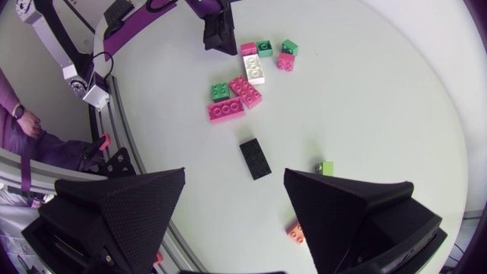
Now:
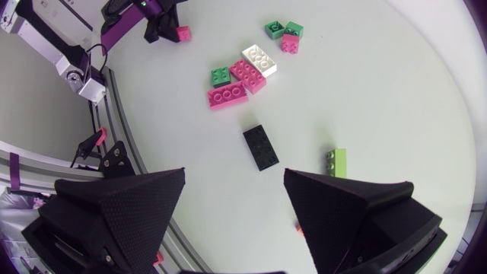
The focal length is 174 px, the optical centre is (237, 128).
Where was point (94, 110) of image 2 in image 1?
[97, 116]
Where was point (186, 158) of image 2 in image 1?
[186, 164]
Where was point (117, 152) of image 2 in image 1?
[121, 158]
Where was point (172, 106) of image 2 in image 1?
[174, 116]
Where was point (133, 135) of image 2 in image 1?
[135, 142]
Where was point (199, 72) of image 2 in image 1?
[200, 86]
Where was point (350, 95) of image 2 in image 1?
[340, 111]
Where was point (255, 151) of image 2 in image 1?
[250, 162]
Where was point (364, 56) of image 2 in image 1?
[355, 73]
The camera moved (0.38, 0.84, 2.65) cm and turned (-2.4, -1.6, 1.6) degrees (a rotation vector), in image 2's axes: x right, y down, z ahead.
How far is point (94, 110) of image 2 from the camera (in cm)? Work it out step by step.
Same point in image 1: (97, 116)
Lens distortion: too large to triangulate
Estimated depth ≈ 32.7 cm
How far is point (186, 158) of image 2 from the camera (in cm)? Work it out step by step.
Same point in image 1: (186, 164)
Lens distortion: small
Without the rotation = (186, 164) rotated by (2.4, 1.6, -1.6) degrees = (193, 158)
Parallax in x = 193 − 186 = 7 px, too small to triangulate
Estimated depth ≈ 28.7 cm
